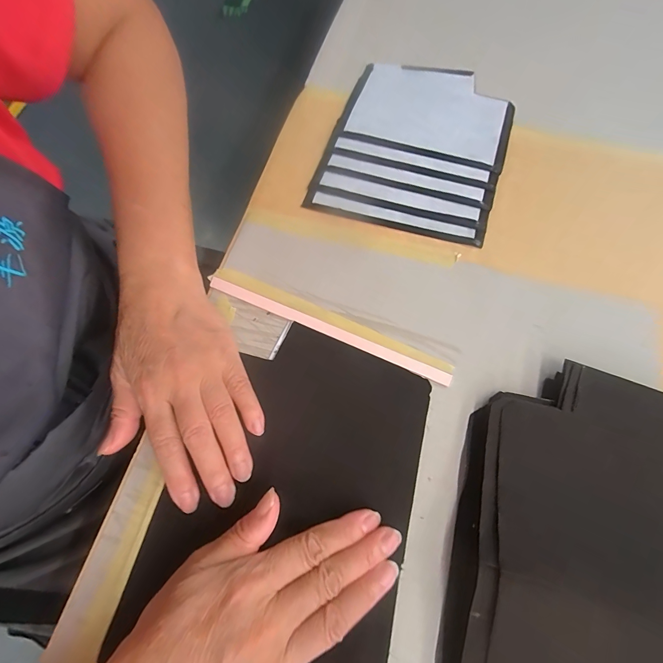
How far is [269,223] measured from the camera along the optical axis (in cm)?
33.2

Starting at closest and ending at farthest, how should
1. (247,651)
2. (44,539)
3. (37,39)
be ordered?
(247,651)
(37,39)
(44,539)

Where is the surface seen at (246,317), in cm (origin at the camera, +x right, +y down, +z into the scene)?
(-7.2, -1.2, 29.8)

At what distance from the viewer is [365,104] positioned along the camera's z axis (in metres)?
0.38

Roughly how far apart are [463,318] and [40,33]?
13.31 inches

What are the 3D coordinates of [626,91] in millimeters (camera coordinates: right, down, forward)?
(600, -487, 711)

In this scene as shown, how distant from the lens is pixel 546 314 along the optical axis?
28.9 centimetres

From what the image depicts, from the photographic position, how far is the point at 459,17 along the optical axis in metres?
0.83

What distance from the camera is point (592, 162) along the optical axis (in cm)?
36.9

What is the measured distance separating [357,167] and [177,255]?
7.70 inches

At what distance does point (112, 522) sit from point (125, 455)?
0.376ft

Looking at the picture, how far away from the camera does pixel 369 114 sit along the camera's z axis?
369 mm

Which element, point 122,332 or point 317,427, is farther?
point 317,427

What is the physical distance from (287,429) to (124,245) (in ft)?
0.80

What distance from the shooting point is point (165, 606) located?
0.20 m

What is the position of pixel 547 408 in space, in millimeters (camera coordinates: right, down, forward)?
(155, 55, 251)

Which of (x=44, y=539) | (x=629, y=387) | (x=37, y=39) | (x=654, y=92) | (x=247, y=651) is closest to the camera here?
(x=247, y=651)

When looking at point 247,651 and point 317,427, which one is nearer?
point 247,651

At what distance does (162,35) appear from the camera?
28.1 cm

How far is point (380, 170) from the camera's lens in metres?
0.35

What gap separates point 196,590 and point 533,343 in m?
0.29

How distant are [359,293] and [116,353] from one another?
194 millimetres
